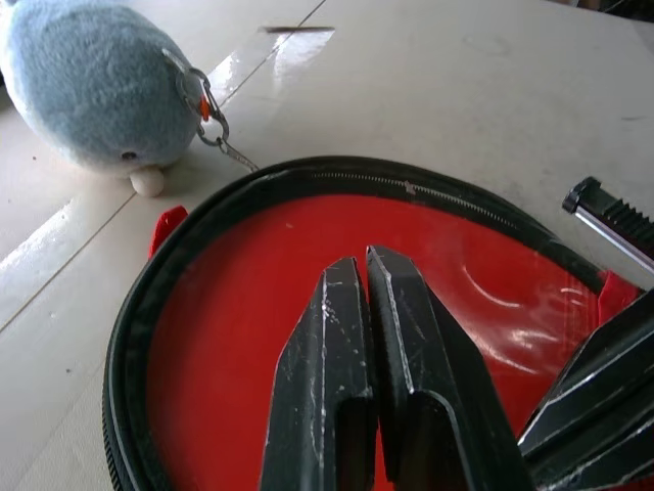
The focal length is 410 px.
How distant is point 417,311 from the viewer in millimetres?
66

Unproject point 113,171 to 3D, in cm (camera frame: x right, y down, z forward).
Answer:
(-8.9, -3.2, 16.7)

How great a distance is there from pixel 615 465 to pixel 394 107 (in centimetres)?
20.5

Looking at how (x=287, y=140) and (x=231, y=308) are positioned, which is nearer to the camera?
(x=231, y=308)

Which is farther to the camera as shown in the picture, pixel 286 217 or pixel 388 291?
pixel 286 217

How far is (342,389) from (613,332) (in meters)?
0.082

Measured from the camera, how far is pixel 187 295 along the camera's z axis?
148 millimetres

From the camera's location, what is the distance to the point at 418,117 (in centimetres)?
23.8

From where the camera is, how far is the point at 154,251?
0.513ft

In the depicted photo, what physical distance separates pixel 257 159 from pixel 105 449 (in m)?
0.129

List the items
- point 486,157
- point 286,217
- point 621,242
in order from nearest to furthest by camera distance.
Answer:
point 621,242, point 286,217, point 486,157

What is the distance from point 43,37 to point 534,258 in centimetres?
21.9

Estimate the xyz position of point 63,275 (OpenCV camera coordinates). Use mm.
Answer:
(-95, 10, 143)

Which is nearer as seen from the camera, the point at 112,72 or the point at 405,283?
the point at 405,283

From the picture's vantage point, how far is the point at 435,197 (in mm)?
200

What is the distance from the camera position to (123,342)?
12.6cm

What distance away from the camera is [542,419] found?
9.3 centimetres

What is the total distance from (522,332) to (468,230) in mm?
54

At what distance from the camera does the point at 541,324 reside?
0.547 ft

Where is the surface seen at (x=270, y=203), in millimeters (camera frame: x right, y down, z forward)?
(-26, -20, 186)

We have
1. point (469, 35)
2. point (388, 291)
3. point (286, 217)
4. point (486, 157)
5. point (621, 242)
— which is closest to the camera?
point (388, 291)

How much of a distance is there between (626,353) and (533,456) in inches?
1.30

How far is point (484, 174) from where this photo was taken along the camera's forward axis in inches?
8.34
